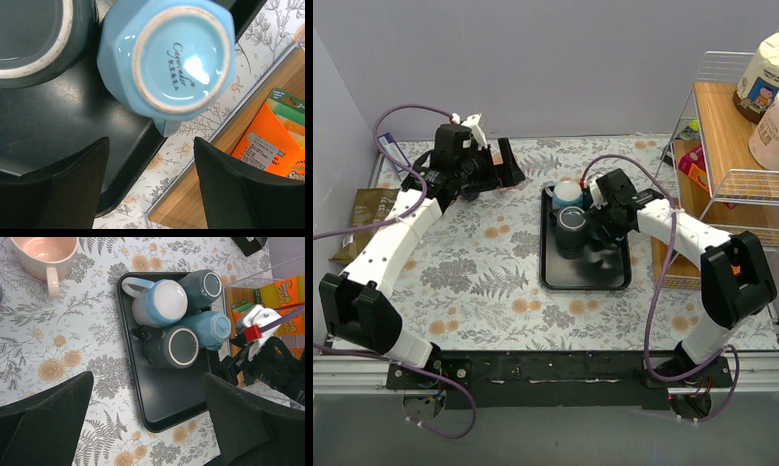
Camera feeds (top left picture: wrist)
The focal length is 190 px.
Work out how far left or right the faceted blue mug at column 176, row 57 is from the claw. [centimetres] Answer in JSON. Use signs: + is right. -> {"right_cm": 1.2}
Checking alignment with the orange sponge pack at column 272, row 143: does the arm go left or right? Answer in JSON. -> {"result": "right"}
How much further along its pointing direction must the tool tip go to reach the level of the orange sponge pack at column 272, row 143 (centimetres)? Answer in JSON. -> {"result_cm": 2.7}
